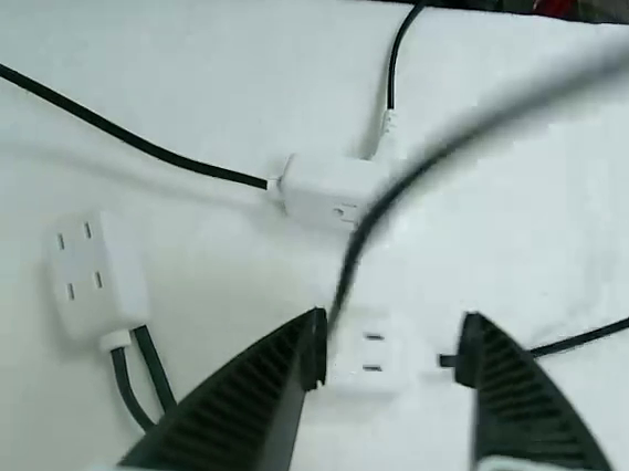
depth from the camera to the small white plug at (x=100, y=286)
0.191 m or so.

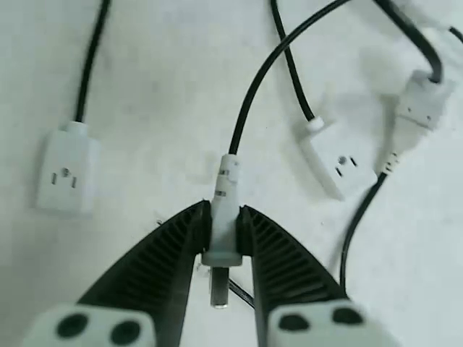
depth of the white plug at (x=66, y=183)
0.208 m or so.

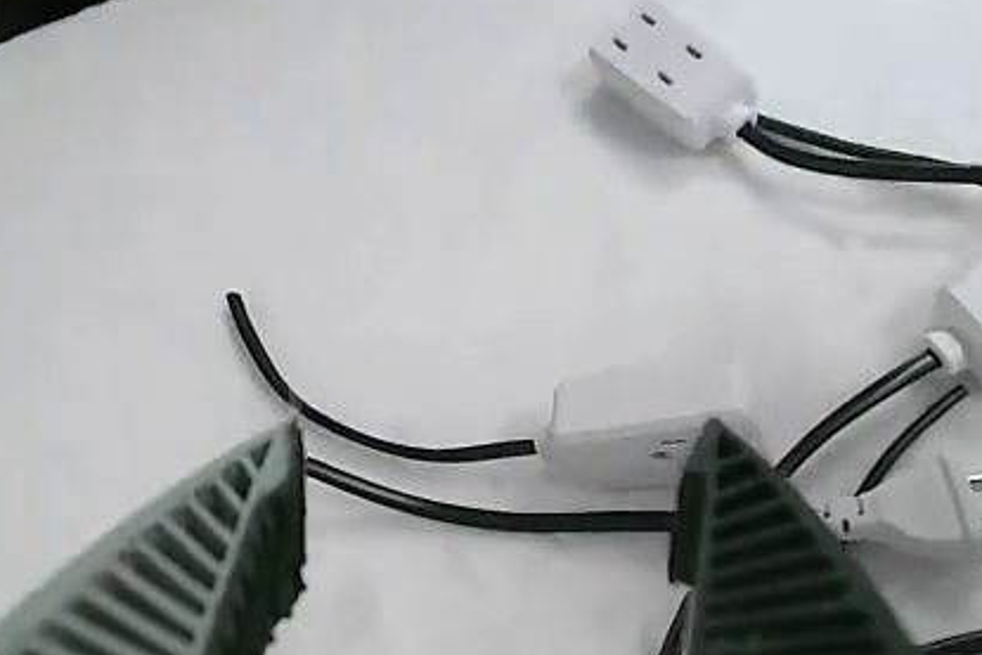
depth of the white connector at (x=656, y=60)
0.333 m or so.

